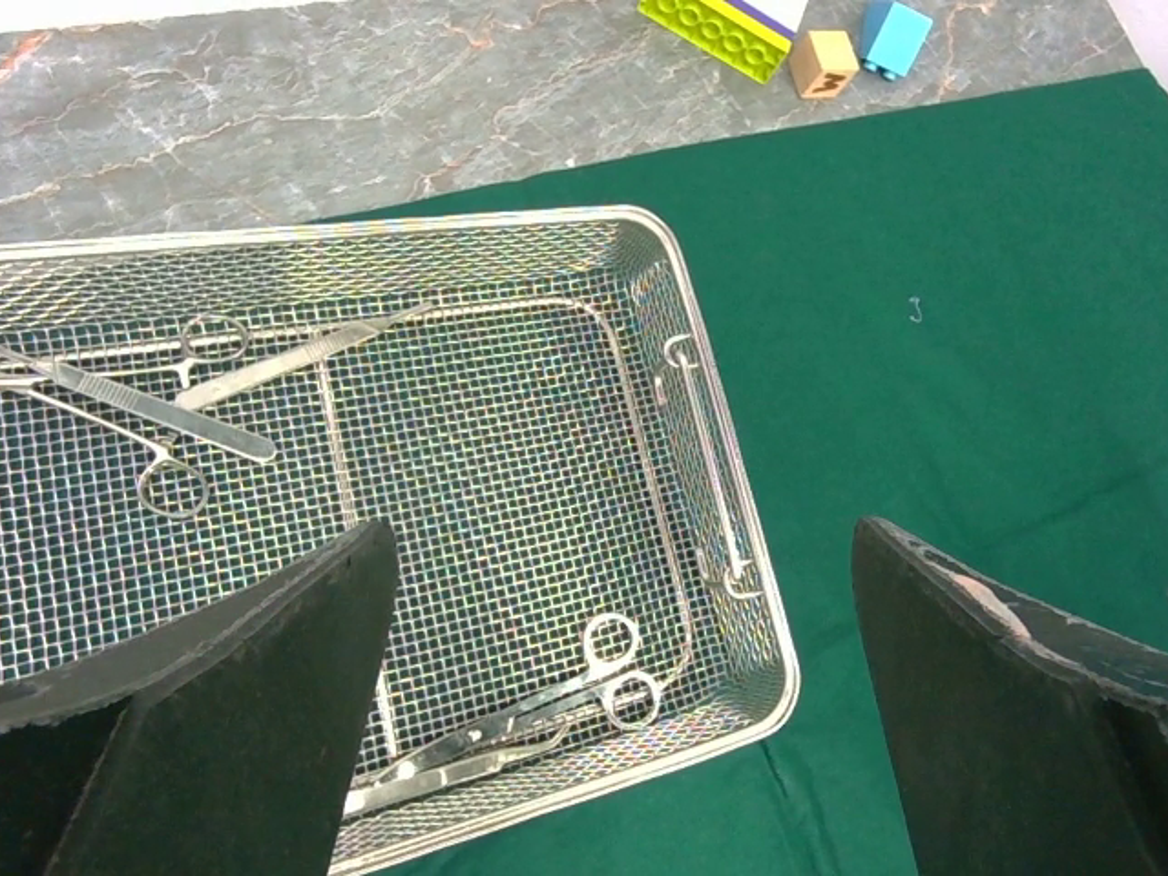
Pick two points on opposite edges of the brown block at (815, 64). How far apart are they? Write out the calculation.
Real span ≈ 4.5 cm
Endpoints: (789, 64), (858, 64)
Span in the image = 858 - 789 = 69 px
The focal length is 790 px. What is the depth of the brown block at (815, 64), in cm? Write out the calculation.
Depth = focal length * real span / span in the image = 790 * 4.5 / 69 = 51.5 cm
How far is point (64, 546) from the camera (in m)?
0.325
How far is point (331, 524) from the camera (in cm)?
36.1
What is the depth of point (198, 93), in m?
0.397
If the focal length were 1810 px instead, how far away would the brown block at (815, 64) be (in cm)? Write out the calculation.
Depth = focal length * real span / span in the image = 1810 * 4.5 / 69 = 118.0 cm
